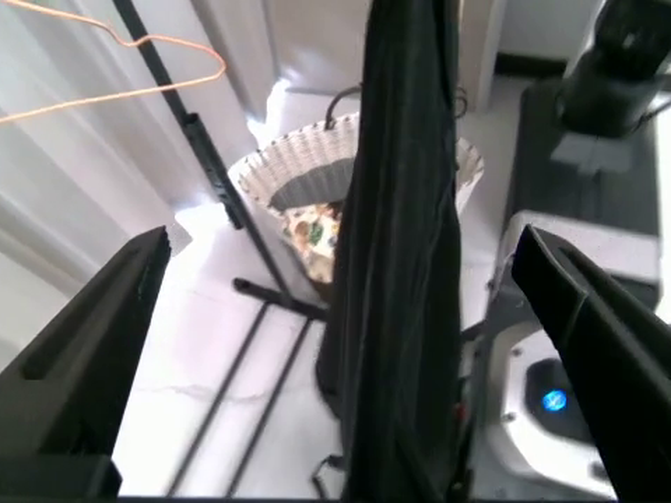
| the surface at (236, 56) z-depth | 147 cm |
| real distance the surface at (491, 186) to the surface at (297, 450) | 96 cm |
| which farther the surface at (614, 113) vs the surface at (297, 450) | the surface at (297, 450) |
| the surface at (87, 119) depth from viewpoint | 99 cm |
| the surface at (101, 59) or the surface at (491, 186) farther away | the surface at (491, 186) |
| measured depth of the surface at (267, 368) | 123 cm |
